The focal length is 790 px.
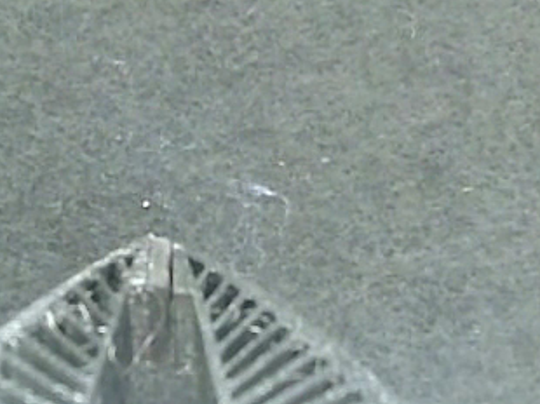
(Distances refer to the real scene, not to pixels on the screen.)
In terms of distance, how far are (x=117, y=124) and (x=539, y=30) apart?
0.079m

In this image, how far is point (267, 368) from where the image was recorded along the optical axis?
0.098 m

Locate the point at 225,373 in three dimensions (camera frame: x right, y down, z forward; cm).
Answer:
(-0.5, 2.1, 9.7)

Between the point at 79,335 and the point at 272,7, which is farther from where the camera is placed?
the point at 272,7

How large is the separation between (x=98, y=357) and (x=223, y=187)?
0.052m

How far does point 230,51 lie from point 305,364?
0.068m

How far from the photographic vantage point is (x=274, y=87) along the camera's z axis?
0.479ft

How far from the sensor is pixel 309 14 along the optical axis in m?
0.147

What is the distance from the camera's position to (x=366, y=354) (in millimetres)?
143

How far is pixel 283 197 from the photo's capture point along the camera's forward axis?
0.475 feet

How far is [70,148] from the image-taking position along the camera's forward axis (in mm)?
144

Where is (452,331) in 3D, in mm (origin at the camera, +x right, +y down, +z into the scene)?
(32, 22, 145)

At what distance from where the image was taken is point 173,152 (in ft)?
0.474

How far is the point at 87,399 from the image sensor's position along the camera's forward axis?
92 millimetres

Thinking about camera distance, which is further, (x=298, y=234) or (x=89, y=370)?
(x=298, y=234)

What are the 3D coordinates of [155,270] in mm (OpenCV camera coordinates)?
(-17, 10, 117)

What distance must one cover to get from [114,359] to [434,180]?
7.0 centimetres

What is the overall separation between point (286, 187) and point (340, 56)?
26 mm

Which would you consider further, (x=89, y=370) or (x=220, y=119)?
(x=220, y=119)

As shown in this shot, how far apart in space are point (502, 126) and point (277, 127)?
4.0 cm

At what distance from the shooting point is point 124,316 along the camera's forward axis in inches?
4.36
